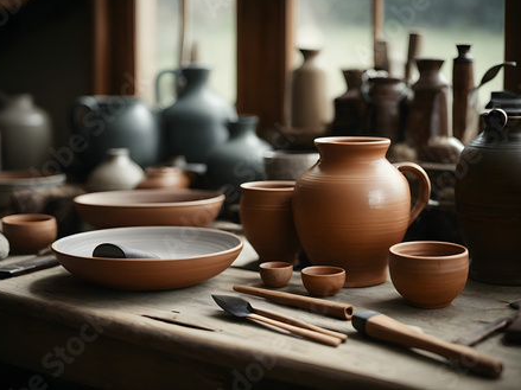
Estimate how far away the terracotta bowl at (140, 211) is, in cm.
148.0
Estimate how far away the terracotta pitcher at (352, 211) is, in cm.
118.2
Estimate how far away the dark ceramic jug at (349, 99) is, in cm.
161.0
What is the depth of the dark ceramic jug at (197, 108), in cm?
196.5
